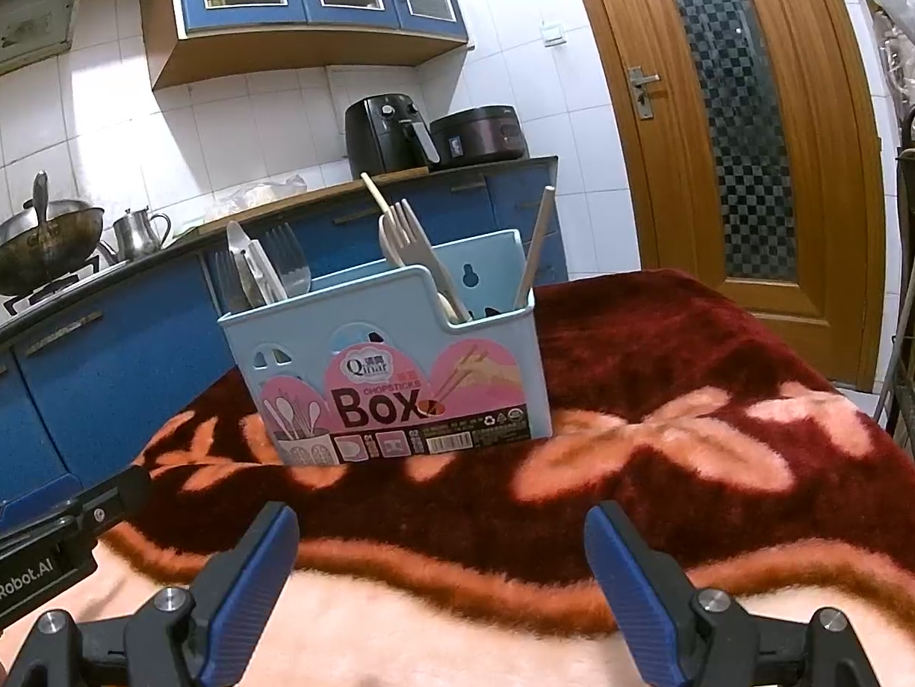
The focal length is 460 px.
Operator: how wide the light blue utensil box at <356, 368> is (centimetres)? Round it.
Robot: 13 centimetres
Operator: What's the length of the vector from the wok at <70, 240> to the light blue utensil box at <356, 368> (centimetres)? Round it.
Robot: 81 centimetres
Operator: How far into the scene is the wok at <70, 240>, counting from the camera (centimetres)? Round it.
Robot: 63 centimetres
